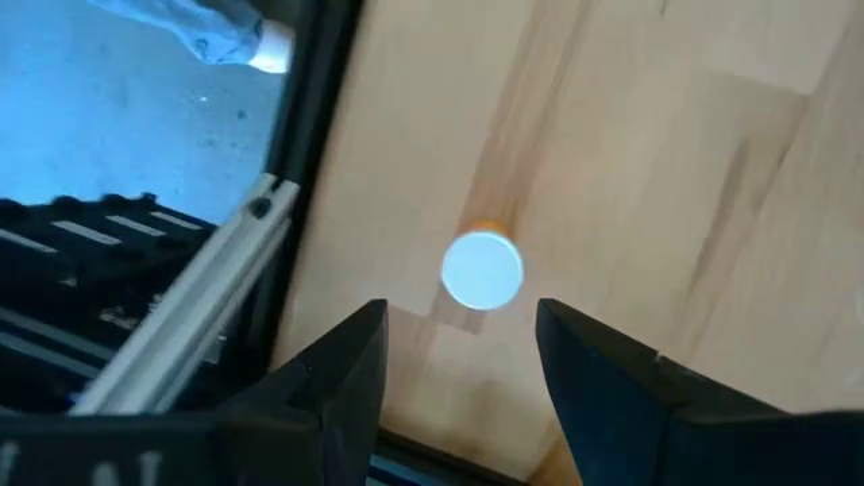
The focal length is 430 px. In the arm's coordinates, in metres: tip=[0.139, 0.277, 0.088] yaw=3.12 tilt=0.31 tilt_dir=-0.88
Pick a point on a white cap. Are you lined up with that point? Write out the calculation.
White cap: at (481, 269)
Spot straight below the gripper: (485, 282)
Gap right in the picture ≈ -0.001 m
Gap up in the picture ≈ 0.004 m
Picture right, in the arm's axes = (cos(yaw), sin(yaw)) = (cos(3.12), sin(3.12)) = (-1.000, 0.022)
Picture up, in the arm's axes = (-sin(yaw), cos(yaw)) = (-0.022, -1.000)
Move = gap right × picture right + gap up × picture up = -0.001 × (-1.000, 0.022) + 0.004 × (-0.022, -1.000) = (0.001, -0.004) m
Target = tip + move = (0.139, 0.277) + (0.001, -0.004) = (0.140, 0.273) m
Length of the move = √(0.001² + (-0.004)²) = 0.004 m
Lined up (within 0.02 m)? 0.004 < 0.02, so yes
